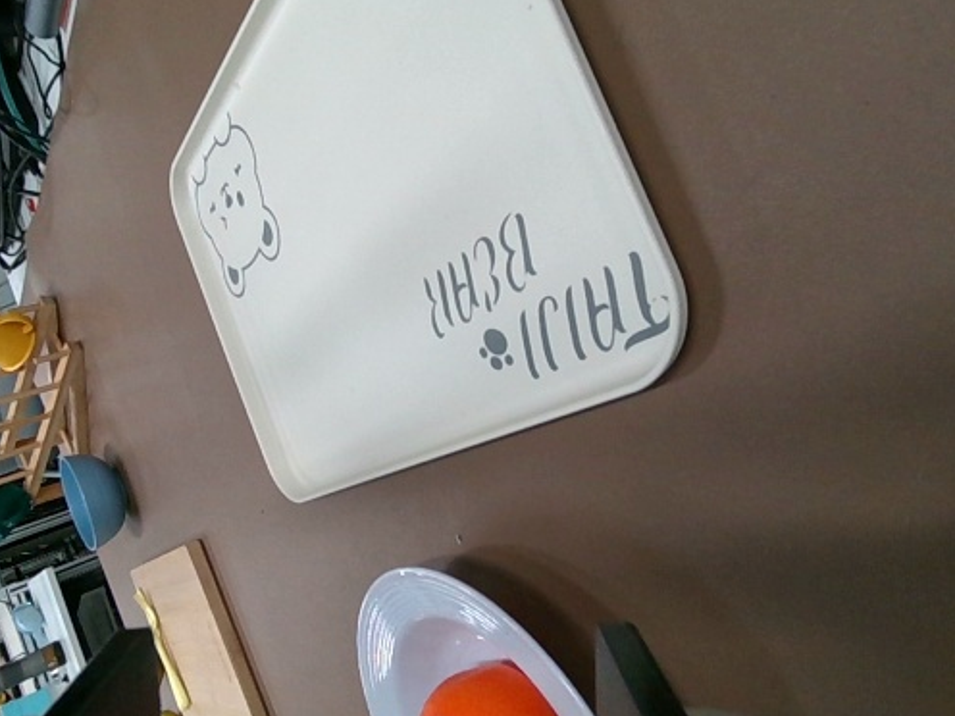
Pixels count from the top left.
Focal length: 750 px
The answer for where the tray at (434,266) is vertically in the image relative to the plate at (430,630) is up.
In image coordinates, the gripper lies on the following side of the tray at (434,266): left.
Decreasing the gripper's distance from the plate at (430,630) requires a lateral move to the right.
